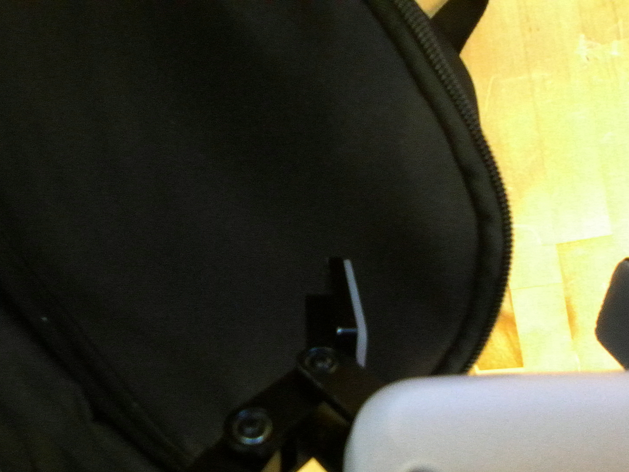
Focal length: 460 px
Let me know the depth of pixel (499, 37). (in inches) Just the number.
10.2
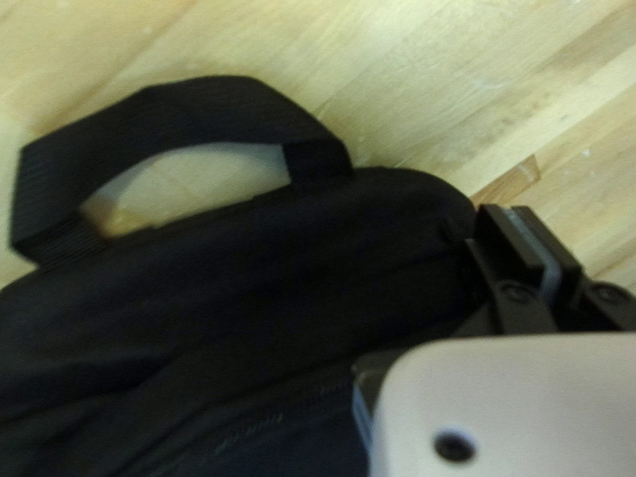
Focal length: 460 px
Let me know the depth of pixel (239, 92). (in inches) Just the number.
5.7
